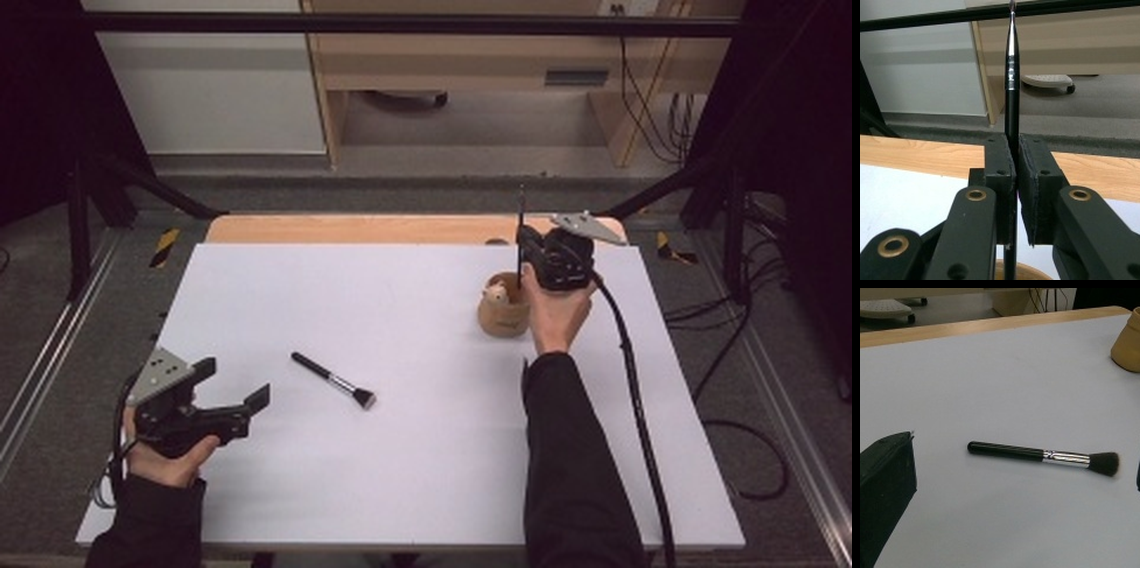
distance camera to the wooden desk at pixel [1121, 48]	43.9 inches
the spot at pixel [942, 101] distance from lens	60.7 inches
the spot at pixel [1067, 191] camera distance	2.9 inches
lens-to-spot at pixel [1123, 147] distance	48.5 inches
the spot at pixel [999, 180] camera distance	3.1 inches
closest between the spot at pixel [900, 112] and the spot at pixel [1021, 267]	the spot at pixel [1021, 267]
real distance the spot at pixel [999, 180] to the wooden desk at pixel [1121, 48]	48.6 inches
